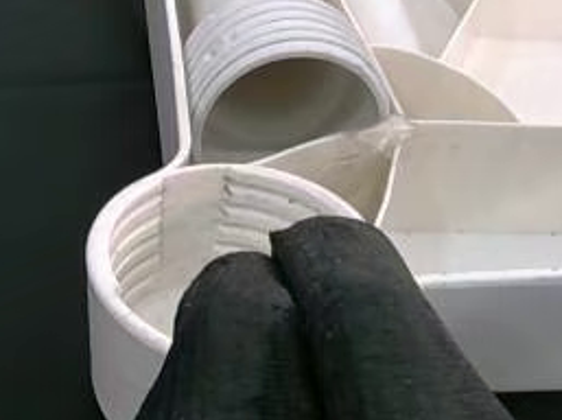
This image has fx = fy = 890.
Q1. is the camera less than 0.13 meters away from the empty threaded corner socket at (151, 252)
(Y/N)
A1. N.

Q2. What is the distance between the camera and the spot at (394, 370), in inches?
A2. About 2.7 inches from the camera.

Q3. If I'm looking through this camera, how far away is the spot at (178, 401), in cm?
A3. Depth: 6.6 centimeters.

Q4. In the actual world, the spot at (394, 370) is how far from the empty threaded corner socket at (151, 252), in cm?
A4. 11.0 centimeters or so.

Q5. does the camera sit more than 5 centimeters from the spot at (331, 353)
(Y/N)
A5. Y.

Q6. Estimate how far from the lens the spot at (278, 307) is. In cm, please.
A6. 7.6 centimeters, roughly.

